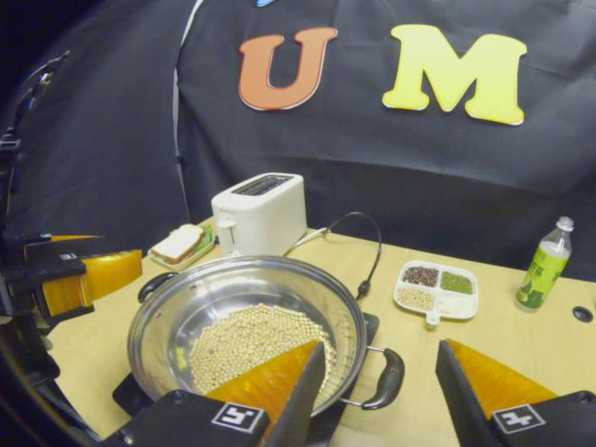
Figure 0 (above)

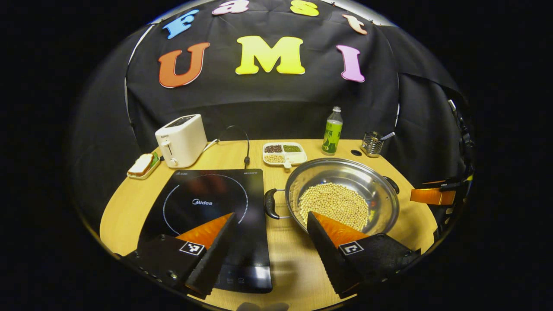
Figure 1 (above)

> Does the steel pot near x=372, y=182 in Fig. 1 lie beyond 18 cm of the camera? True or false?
True.
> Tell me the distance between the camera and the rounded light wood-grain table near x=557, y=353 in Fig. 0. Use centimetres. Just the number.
24.2
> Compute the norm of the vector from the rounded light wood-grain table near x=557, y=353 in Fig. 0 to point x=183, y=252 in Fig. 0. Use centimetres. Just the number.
76.2
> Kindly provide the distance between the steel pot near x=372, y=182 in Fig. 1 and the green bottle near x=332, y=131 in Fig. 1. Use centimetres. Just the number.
23.5
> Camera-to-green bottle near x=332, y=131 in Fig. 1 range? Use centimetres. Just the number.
43.8
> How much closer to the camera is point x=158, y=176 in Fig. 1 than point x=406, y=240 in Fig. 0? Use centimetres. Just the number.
35.6
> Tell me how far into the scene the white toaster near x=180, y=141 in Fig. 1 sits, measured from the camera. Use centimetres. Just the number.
35.5
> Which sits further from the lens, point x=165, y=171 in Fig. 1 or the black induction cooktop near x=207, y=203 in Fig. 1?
point x=165, y=171 in Fig. 1
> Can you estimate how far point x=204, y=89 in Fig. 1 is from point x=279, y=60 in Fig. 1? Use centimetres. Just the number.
39.5
